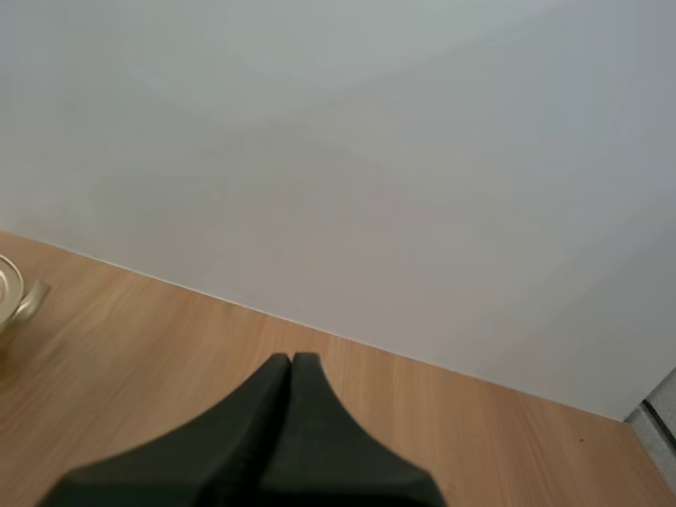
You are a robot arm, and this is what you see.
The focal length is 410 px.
<question>From this vantage point, how far off is pixel (71, 154)? Answer in cm. Leave out the unit.</question>
<answer>44.3</answer>
<question>I want the depth gap: how far behind pixel (557, 125) is pixel (61, 149)? Answer in cm. Leave out the unit.</question>
<answer>6.3</answer>
<question>How big is the depth gap between pixel (510, 429) and pixel (475, 49)? Answer in cm. Leave out the unit.</question>
<answer>11.8</answer>
